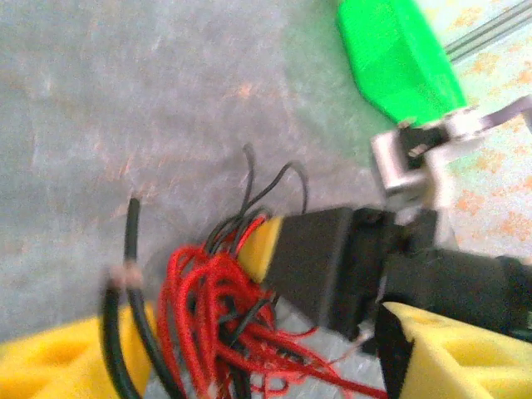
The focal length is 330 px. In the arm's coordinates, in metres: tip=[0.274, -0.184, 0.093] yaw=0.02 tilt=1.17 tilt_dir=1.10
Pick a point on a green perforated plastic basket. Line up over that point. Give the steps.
Green perforated plastic basket: at (401, 68)
Spot straight below the gripper: (187, 332)
Error right in the image ≈ 0.276 m
Error up in the image ≈ 0.350 m
Image right, in the arm's axes = (cos(yaw), sin(yaw)) = (cos(0.02), sin(0.02)) = (1.000, 0.020)
Image up, in the arm's axes = (-sin(yaw), cos(yaw)) = (-0.020, 1.000)
Move = error right * image right + error up * image up = 0.276 * (1.000, 0.020) + 0.350 * (-0.020, 1.000) = (0.269, 0.356) m
New position = tip + move = (0.274, -0.184) + (0.269, 0.356) = (0.543, 0.172) m
Distance to move = sqrt(0.269^2 + 0.356^2) = 0.446 m
Lined up to begin with (within 0.02 m)? 0.446 >= 0.02, so no
